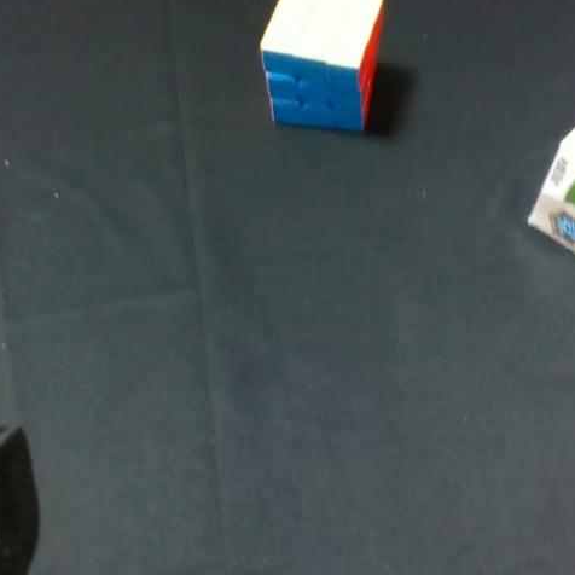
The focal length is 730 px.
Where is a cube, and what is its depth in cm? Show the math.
Pixel: (323, 62)
Edges: (261, 51), (375, 64)
Span in the image = √((375 - 261)² + (64 - 51)²) = 115 px
Actual span ≈ 6.8 cm
Depth = focal length · actual span / span in the image = 730 · 6.8 / 115 = 43.2 cm
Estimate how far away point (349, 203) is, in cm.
41.0
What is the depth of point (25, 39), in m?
0.484
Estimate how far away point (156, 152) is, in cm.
43.3
